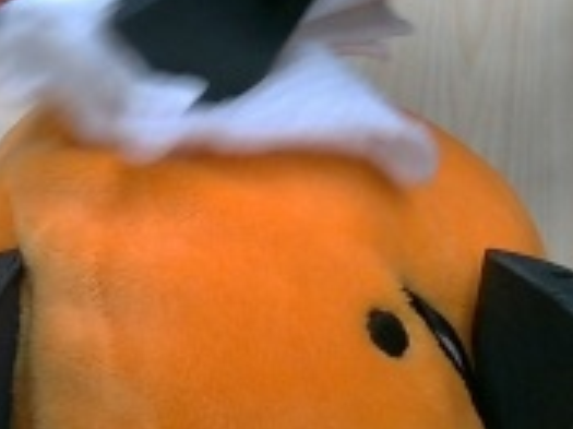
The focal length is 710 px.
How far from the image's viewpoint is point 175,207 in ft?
0.30

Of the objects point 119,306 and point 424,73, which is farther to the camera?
point 424,73

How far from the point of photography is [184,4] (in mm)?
90

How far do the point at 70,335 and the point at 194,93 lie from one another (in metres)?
0.04

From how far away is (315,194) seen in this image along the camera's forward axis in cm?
9.9

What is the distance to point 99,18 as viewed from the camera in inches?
3.48

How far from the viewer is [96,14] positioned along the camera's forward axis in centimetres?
8.9

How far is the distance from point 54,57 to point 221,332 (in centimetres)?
4.1

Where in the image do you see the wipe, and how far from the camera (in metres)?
(266, 116), 0.097 metres

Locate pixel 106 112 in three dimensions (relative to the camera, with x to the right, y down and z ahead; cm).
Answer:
(-2.4, -1.3, 9.2)

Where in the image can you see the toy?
(234, 397)

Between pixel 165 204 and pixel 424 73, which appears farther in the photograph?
pixel 424 73

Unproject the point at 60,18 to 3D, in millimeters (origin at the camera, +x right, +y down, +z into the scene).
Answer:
(-28, -25, 87)

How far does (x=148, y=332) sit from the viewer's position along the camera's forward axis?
78 mm

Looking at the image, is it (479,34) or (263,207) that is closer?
(263,207)

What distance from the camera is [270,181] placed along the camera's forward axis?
98 mm

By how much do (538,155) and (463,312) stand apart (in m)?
0.17

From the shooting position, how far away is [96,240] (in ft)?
0.27
